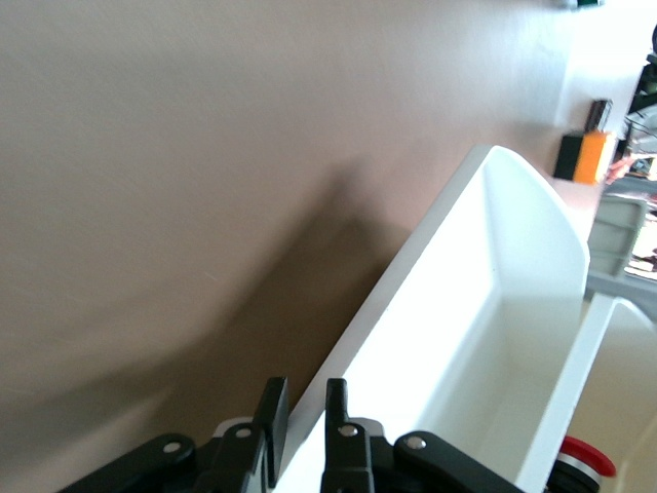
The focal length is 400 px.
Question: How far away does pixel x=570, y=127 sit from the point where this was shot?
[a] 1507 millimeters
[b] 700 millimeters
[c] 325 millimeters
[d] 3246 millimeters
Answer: b

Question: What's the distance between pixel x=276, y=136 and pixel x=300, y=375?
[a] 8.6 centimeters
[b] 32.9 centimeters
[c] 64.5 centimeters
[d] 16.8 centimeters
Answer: d

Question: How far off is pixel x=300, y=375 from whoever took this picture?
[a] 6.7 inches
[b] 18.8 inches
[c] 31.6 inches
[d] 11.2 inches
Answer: d

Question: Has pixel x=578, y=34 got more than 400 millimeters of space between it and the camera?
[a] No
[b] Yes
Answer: b

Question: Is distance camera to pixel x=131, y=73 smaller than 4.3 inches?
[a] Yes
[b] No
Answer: b

